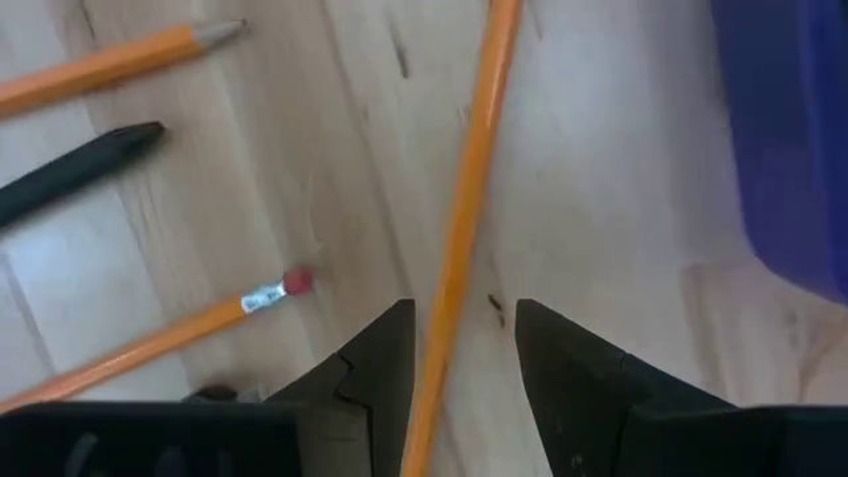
- Estimate the gripper-frame move that brings the fingertips to the thin orange pencil near x=459, y=252.
- Left: 0.002 m, then up: 0.010 m, then forward: 0.017 m.
